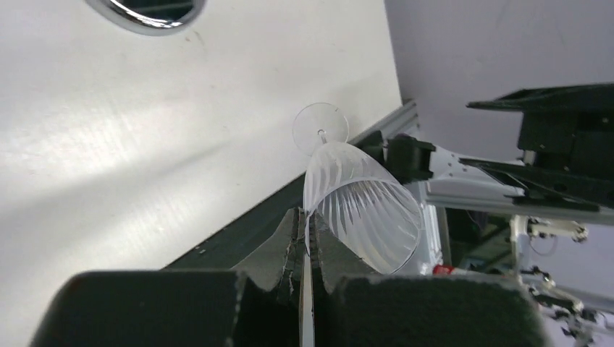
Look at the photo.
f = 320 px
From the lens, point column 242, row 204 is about 17 in away.
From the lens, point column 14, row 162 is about 10 in away.
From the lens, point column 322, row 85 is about 22 in away.
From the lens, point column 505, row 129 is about 29 in away.
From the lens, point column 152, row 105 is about 14 in away.
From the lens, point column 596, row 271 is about 82 in away.
